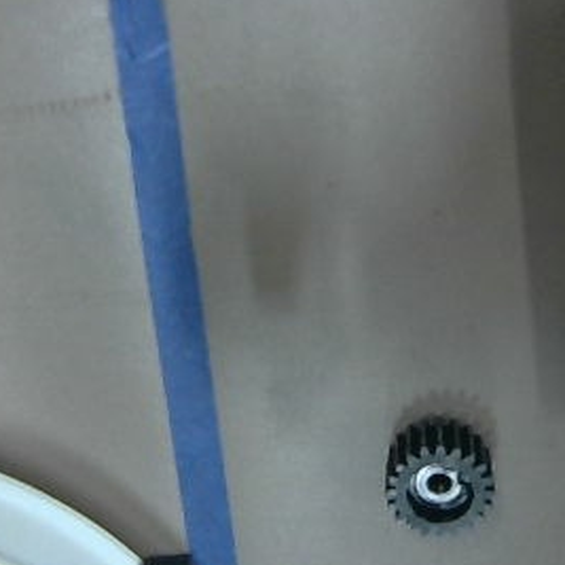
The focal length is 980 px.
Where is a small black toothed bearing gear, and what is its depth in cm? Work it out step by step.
Position in the image: (443, 483)
Edge pixels: (440, 417), (440, 532)
Apparent span = 532 - 417 = 115 px
Actual span ~ 2.4 cm
Distance = focal length * actual span / apparent span = 980 * 2.4 / 115 = 20.5 cm
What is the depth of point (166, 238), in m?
0.187
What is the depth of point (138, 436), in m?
0.202
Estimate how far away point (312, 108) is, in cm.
17.9
